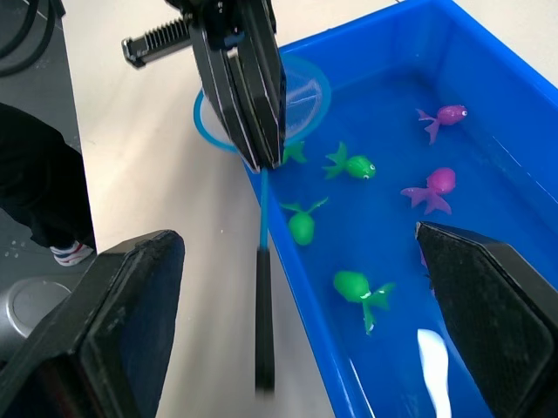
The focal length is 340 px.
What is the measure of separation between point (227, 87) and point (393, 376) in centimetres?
17.2

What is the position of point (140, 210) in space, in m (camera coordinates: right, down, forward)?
(-0.118, 0.003, 0.289)

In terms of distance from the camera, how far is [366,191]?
0.245 meters

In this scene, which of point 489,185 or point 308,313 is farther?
point 489,185

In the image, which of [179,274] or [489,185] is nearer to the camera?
[179,274]

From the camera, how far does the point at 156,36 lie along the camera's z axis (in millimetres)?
145

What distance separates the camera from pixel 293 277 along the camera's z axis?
0.553 feet

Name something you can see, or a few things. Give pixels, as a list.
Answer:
- net [301,97]

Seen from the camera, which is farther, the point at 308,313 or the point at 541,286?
the point at 308,313

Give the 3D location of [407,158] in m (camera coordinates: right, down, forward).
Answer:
(0.095, -0.036, 0.253)

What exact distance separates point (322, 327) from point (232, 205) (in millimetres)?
138

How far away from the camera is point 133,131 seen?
334 millimetres

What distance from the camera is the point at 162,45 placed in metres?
0.147

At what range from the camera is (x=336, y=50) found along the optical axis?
25.5 cm

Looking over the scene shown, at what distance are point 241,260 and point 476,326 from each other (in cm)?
18.6

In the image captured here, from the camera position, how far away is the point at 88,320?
5.5cm

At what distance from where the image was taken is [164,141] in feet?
1.049

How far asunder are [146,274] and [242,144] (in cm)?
8.0
